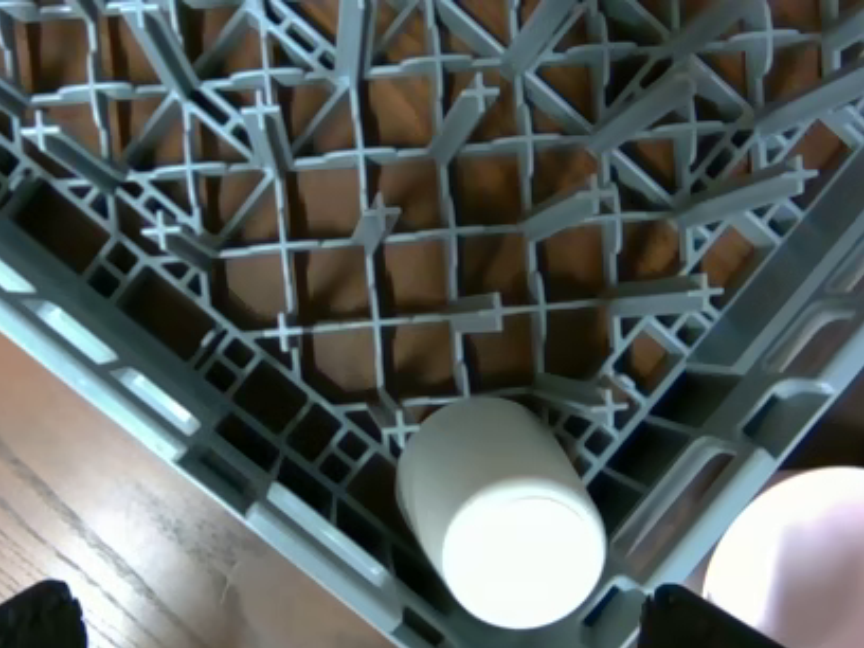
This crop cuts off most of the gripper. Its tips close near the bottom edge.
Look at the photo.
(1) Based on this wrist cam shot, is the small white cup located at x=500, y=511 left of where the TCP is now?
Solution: No.
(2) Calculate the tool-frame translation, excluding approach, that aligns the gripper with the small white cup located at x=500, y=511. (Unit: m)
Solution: Right by 0.050 meters and down by 0.068 meters.
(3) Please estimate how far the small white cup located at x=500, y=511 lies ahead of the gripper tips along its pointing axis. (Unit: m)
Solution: Approximately 0.118 meters.
